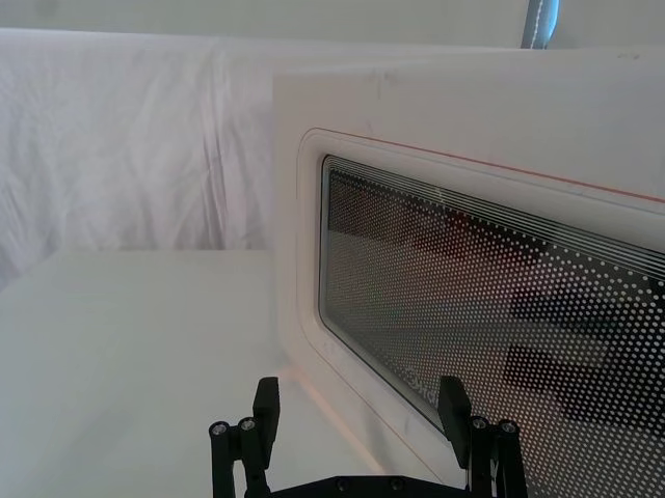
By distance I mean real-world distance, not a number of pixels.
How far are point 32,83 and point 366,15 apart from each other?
61.2 cm

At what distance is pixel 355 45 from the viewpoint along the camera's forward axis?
630mm

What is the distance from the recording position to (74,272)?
55.9 cm

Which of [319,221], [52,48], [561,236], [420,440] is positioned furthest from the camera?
[52,48]

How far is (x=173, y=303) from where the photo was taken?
493 mm

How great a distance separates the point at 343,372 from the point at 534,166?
203 millimetres

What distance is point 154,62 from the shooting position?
602 millimetres

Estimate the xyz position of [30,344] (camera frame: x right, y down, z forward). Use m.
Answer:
(-0.307, 0.096, 0.411)

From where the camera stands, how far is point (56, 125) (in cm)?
61.9

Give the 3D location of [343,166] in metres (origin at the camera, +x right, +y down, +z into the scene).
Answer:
(0.005, -0.052, 0.257)

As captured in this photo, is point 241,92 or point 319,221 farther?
point 241,92

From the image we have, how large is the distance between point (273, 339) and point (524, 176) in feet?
1.07

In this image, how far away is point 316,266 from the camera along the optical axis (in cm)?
30.9

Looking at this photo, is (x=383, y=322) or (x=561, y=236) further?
(x=383, y=322)

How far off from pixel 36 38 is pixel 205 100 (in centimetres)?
24.4

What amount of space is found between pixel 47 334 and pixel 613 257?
0.50m

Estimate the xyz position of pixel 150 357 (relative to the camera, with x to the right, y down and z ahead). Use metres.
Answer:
(-0.180, 0.105, 0.397)

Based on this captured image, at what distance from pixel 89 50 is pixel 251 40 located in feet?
0.76

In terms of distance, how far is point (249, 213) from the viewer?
2.295 ft

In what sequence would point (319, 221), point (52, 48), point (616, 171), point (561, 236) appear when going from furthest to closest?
point (52, 48)
point (319, 221)
point (561, 236)
point (616, 171)

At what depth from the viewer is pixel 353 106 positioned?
230 mm

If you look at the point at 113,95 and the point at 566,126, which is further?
the point at 113,95

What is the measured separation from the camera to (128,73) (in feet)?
1.98
